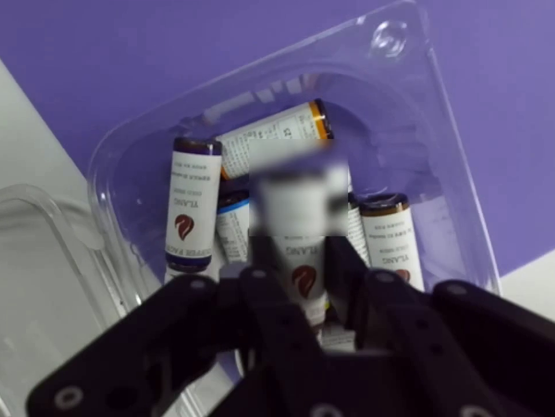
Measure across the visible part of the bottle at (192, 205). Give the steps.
Physical span ≈ 2.3 cm
Opposite edges: (168, 203), (216, 208)
Span in the image = √((216 - 168)² + (208 - 203)²) = 48 px
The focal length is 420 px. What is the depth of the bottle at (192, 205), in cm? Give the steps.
Distance from the camera = focal length × physical span / span in the image = 420 × 2.3 / 48 = 20.1 cm
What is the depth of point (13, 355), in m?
0.300
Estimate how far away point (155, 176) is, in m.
0.251
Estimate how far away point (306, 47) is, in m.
0.221
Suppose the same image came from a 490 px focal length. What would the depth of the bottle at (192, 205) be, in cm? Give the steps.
Distance from the camera = focal length × physical span / span in the image = 490 × 2.3 / 48 = 23.5 cm
